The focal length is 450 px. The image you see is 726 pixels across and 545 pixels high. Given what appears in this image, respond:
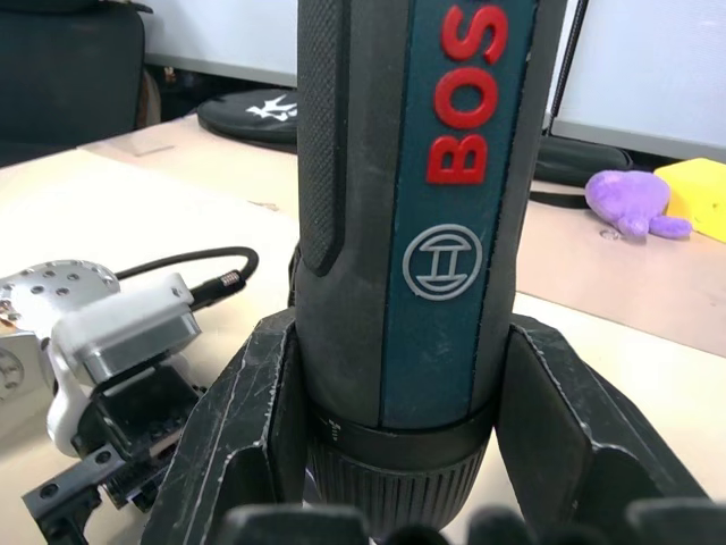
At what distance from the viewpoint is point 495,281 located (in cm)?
6.8

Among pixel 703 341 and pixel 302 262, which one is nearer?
pixel 302 262

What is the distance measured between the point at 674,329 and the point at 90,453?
14.68 inches

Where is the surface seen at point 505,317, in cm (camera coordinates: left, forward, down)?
(-2.3, 7.4, 0.8)

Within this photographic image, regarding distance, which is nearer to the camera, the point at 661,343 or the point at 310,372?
the point at 310,372

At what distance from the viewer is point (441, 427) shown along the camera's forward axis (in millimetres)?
75

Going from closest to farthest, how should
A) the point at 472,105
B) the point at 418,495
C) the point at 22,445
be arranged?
the point at 472,105, the point at 418,495, the point at 22,445

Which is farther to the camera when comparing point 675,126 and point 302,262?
point 675,126

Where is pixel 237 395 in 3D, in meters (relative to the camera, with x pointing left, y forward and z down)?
(0.018, 0.063, 0.018)

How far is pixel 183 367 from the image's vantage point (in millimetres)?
206

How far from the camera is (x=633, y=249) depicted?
1.391 feet

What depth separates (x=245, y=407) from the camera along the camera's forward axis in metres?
0.061

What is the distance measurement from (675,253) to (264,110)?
607 millimetres

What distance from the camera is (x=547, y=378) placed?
67 millimetres

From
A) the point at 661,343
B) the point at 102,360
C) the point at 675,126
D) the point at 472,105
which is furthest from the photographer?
the point at 675,126

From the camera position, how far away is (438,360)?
0.069 m

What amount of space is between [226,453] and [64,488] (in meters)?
0.158

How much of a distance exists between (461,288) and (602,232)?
44.9 centimetres

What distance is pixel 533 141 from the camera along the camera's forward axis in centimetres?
6.3

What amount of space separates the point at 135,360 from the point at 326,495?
0.102m

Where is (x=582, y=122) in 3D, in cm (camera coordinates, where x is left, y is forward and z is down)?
(-37.2, 76.3, -24.9)

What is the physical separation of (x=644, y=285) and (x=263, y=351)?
393mm

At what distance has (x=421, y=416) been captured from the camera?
2.88 inches
